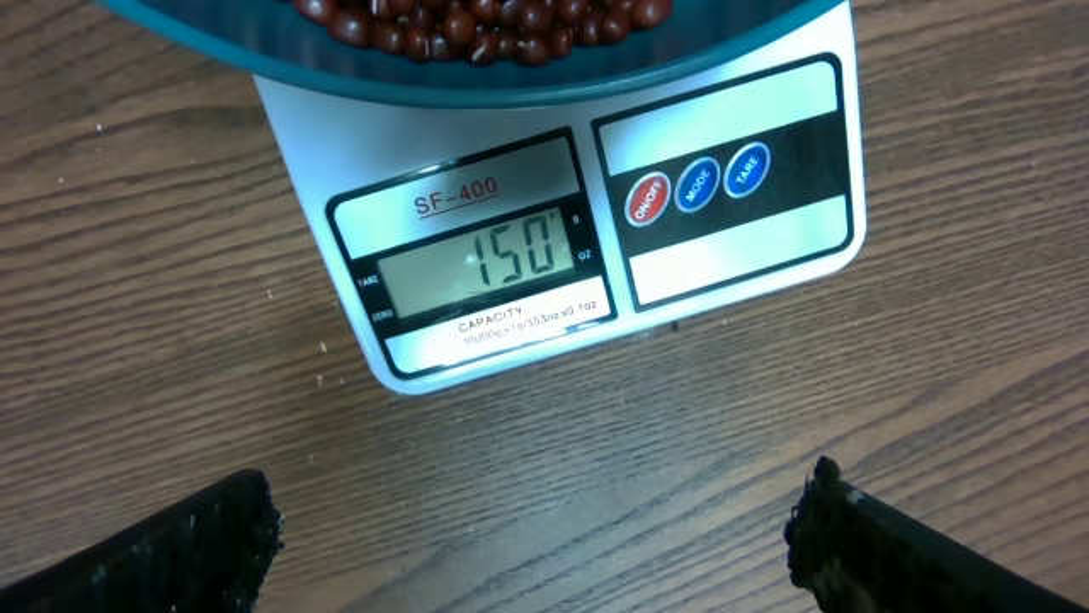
### Can you work out the 3D position of the display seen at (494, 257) relative to the camera? Please use x right, y up, z backward and give the numbers in m.
-0.015, 0.014, -0.155

